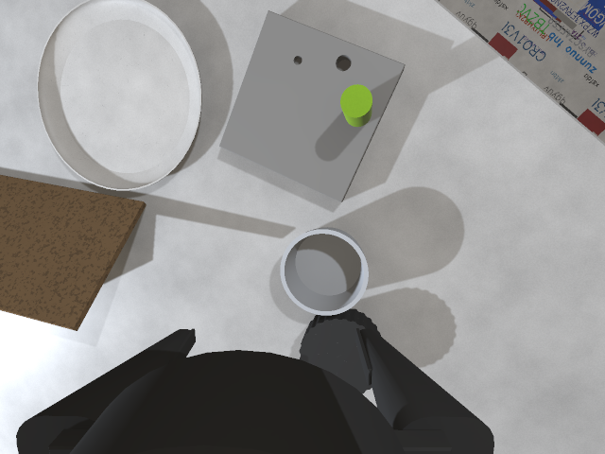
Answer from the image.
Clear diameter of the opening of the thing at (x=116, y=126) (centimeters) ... 13.4
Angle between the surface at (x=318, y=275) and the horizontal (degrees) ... 0
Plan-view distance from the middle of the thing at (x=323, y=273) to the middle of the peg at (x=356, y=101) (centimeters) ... 10.3
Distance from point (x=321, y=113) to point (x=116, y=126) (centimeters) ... 16.0
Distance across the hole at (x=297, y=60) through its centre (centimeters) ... 0.6
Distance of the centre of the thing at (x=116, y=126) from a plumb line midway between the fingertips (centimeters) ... 19.2
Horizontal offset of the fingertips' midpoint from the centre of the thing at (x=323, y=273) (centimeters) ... 1.2
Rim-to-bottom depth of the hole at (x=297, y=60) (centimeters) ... 0.4
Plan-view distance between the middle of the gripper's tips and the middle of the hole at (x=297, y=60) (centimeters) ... 14.0
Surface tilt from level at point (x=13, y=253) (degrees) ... 38
